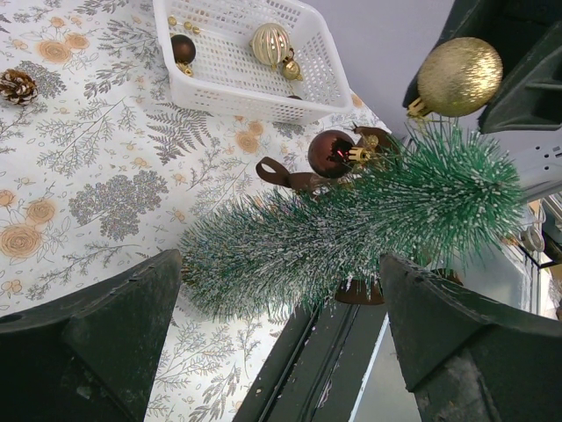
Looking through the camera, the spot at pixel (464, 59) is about 15.7 cm away.
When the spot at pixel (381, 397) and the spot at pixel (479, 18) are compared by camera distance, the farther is the spot at pixel (381, 397).
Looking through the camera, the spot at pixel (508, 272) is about 91.5 cm away.
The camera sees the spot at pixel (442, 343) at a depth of 9.1 cm.
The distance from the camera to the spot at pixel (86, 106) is 48.8 cm.
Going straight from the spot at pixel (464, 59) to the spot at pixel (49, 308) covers 18.6 cm.
